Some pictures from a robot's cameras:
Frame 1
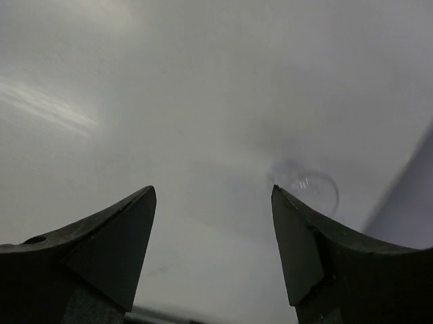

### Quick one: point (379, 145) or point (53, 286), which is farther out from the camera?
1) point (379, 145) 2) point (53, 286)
1

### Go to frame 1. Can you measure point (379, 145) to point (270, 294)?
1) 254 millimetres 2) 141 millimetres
1

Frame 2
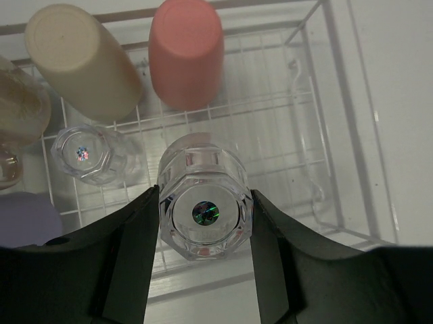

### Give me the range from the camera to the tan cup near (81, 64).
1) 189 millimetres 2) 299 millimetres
1

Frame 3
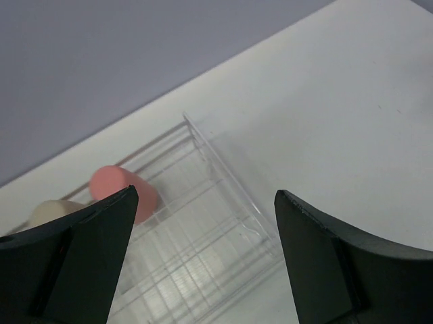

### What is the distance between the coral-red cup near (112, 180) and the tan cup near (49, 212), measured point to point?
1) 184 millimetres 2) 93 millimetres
2

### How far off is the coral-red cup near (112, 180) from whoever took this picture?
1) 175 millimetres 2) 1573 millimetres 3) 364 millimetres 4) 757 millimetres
3

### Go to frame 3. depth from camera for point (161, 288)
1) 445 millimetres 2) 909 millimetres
1

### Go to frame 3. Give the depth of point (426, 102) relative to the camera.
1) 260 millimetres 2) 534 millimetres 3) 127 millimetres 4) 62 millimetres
2

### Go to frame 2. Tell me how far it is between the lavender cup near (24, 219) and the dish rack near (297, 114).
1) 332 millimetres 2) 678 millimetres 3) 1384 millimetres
1

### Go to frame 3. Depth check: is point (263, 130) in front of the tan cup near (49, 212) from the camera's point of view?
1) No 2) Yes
1

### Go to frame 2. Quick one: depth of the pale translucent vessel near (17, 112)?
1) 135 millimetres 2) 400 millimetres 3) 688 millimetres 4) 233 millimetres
4

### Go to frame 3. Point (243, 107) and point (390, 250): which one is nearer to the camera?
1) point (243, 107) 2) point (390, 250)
2

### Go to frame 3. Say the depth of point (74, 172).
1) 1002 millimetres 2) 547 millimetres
2

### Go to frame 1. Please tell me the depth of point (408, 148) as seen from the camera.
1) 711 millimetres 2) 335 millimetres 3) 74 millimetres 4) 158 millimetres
2

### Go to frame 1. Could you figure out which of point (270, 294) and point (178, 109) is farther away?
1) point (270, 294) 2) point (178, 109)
1

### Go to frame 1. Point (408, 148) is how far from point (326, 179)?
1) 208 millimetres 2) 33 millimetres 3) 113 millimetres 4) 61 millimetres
3

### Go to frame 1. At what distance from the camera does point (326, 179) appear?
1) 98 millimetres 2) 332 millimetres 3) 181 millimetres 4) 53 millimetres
2

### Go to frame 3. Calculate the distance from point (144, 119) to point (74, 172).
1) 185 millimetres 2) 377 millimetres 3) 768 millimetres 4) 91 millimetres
1

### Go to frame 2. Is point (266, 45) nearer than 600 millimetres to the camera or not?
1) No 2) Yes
2

